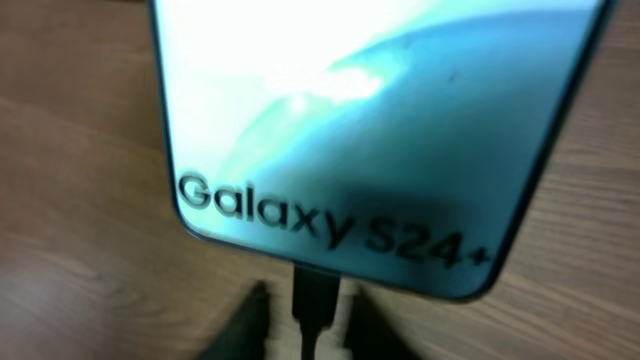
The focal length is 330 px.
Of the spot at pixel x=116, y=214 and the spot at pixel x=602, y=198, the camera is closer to the spot at pixel x=602, y=198.
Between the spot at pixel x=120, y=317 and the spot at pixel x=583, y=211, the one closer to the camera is the spot at pixel x=583, y=211.
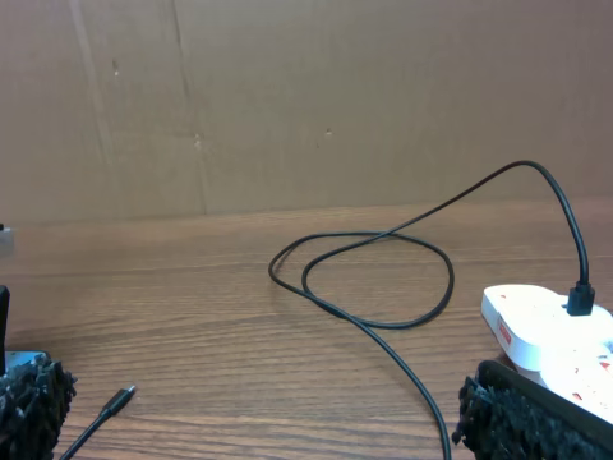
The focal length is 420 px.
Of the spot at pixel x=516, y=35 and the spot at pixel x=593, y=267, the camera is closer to the spot at pixel x=593, y=267.
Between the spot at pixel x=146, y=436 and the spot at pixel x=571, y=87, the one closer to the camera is the spot at pixel x=146, y=436.
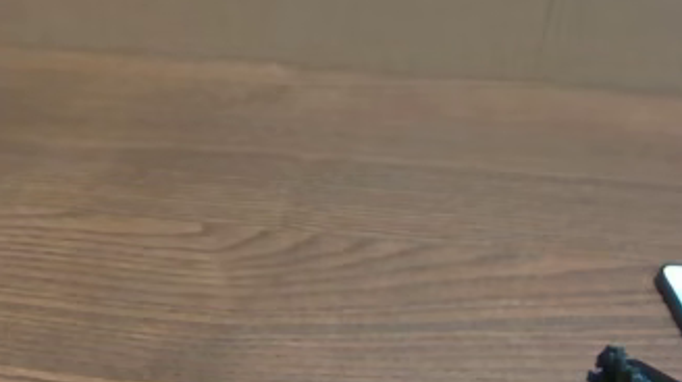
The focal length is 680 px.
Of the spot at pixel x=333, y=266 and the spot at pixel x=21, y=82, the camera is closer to the spot at pixel x=333, y=266.
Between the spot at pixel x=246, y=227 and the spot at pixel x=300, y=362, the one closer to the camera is the spot at pixel x=300, y=362.
